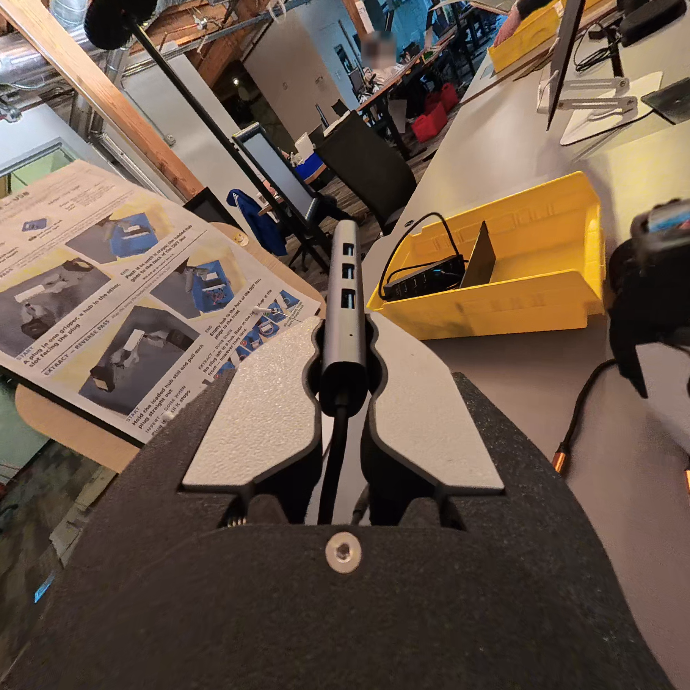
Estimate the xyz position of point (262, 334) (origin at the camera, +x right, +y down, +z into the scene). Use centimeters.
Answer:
(-11.9, -1.6, 43.7)

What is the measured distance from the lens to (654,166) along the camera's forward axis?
478mm

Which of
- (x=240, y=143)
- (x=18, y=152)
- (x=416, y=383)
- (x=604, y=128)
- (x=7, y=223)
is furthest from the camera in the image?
(x=18, y=152)

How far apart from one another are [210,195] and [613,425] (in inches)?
40.16

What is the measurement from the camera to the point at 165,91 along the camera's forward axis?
440.1cm

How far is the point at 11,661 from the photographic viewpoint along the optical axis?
6.174 ft

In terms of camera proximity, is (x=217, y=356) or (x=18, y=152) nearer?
(x=217, y=356)

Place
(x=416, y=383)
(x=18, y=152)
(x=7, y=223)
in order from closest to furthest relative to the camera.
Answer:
1. (x=416, y=383)
2. (x=7, y=223)
3. (x=18, y=152)

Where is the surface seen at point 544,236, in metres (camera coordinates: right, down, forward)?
(0.319, -0.174, 0.482)

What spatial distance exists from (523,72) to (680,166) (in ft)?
4.32

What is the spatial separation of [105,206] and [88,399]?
27.1 centimetres

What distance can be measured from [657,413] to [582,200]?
34.0 cm

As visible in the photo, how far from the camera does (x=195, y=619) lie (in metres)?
0.04

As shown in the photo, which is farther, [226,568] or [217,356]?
[217,356]

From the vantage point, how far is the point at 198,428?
0.07 meters

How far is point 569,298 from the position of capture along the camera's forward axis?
1.106 feet

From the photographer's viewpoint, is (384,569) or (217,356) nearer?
(384,569)

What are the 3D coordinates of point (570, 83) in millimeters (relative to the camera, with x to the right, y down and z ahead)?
(580, -673, 769)

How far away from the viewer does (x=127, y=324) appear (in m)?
0.36

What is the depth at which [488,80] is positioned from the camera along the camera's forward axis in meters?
1.53

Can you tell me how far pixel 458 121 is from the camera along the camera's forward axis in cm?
143.4

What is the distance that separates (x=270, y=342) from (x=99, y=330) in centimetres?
35.0

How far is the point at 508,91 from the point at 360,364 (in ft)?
5.75
